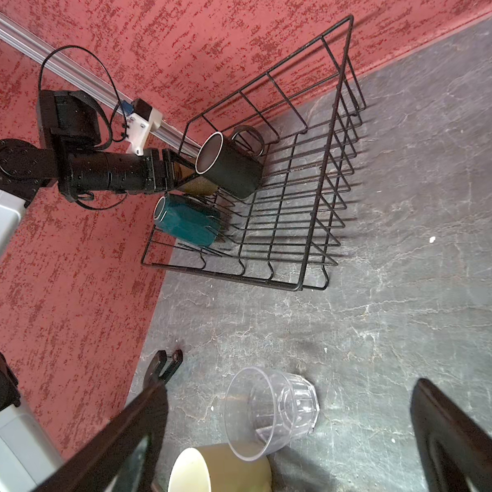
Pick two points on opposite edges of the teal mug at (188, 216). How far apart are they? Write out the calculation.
Actual size ≈ 7.9 cm
Edge pixels: (179, 238), (195, 200)
Size in pixels = √((195 − 179)² + (238 − 200)²) = 41 px
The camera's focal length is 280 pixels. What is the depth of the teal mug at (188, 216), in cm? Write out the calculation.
Distance = focal length × actual size ÷ size in pixels = 280 × 7.9 ÷ 41 = 54.0 cm
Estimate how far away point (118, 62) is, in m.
0.613
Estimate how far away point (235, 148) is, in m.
0.498
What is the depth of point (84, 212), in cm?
67.5
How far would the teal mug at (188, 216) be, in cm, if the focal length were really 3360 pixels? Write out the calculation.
Distance = focal length × actual size ÷ size in pixels = 3360 × 7.9 ÷ 41 = 647.4 cm
